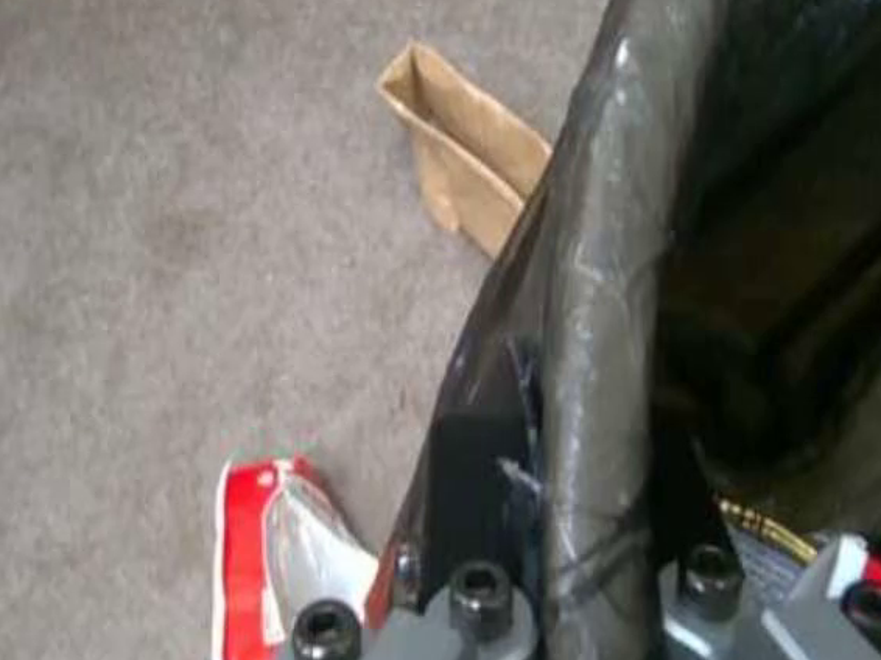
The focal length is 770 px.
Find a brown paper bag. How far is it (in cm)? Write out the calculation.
Location: (467, 150)
Endpoints: (420, 187), (491, 97)
Apparent size = sqrt((491 - 420)^2 + (187 - 97)^2) = 115 px
Real size: about 7.9 cm
Depth = focal length * real size / apparent size = 770 * 7.9 / 115 = 52.9 cm
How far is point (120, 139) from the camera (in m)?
0.66
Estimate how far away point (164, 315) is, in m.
0.59
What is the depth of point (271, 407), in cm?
54.4
